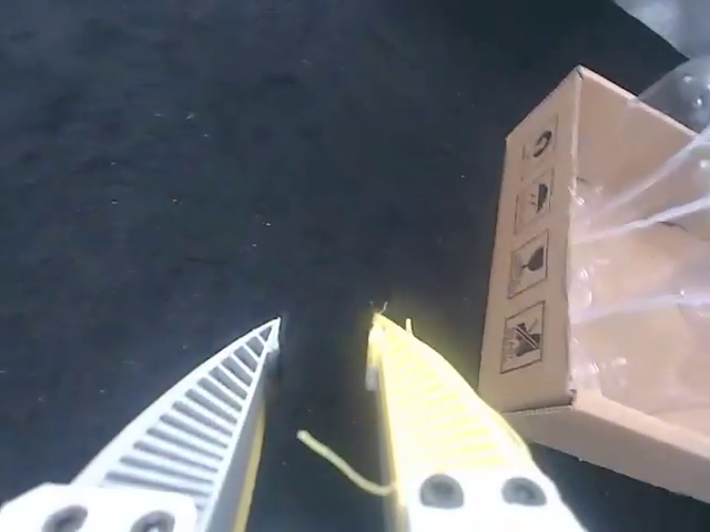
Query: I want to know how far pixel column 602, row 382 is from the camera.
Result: It's 8.7 in away.
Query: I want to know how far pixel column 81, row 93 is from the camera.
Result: It's 7.5 in away.
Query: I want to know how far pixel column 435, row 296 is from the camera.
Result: It's 8.3 in away.
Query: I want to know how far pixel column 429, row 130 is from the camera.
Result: It's 9.7 in away.
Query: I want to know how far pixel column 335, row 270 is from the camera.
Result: It's 7.8 in away.
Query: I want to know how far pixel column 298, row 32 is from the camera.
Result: It's 9.5 in away.
